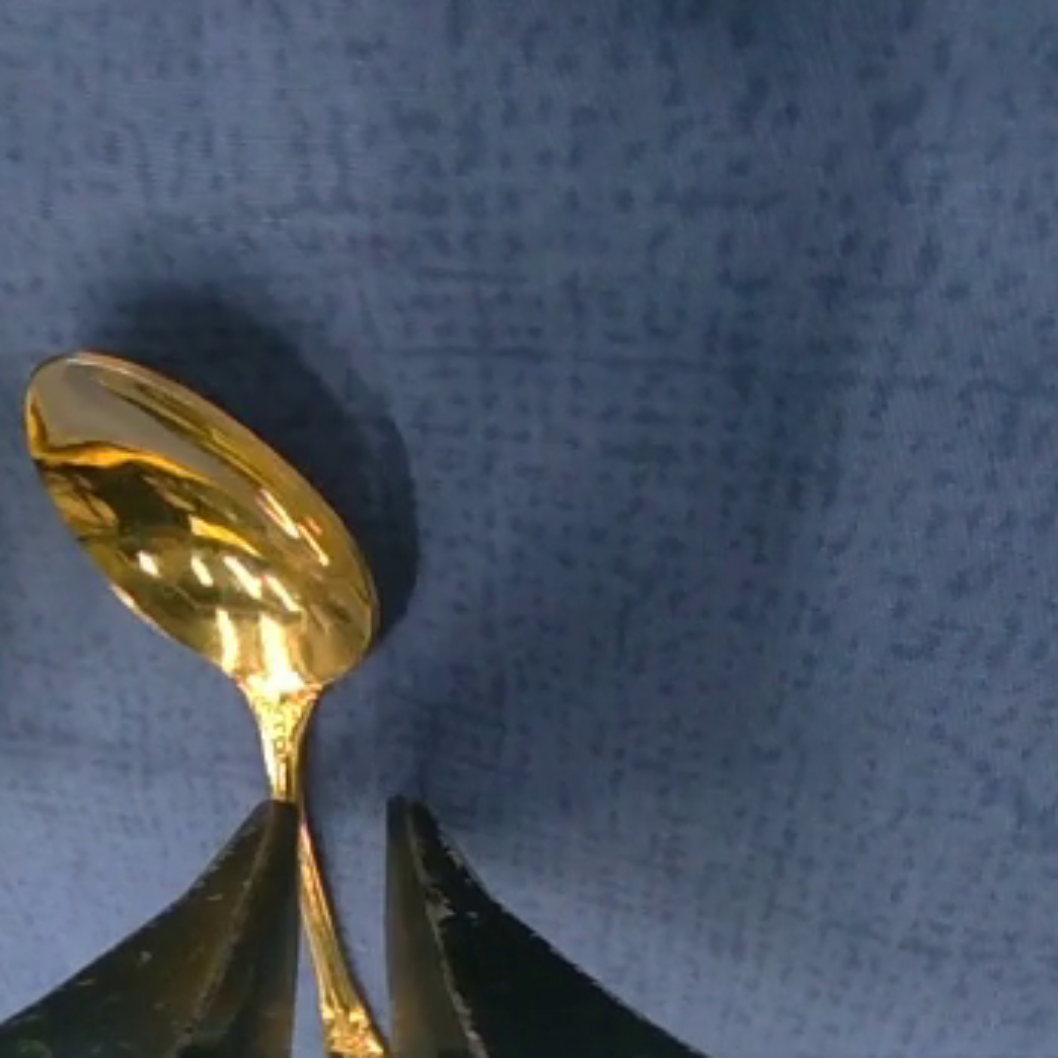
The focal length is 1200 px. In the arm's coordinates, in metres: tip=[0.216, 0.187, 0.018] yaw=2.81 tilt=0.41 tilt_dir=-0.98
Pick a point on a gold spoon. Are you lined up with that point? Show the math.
Gold spoon: pixel (211, 539)
Going straight down, the gripper lands at: (349, 802)
Error right in the picture ≈ -0.011 m
Error up in the picture ≈ 0.042 m
Picture right, in the arm's axes = (cos(yaw), sin(yaw)) = (cos(2.81), sin(2.81)) = (-0.946, 0.326)
Picture up, in the arm's axes = (-sin(yaw), cos(yaw)) = (-0.326, -0.946)
Move = error right × picture right + error up × picture up = -0.011 × (-0.946, 0.326) + 0.042 × (-0.326, -0.946) = (-0.003, -0.043) m
New position = tip + move = (0.216, 0.187) + (-0.003, -0.043) = (0.213, 0.144) m
Distance to move = √((-0.003)² + (-0.043)²) = 0.043 m
Lined up (within 0.02 m)? 0.043 ≥ 0.02, so no
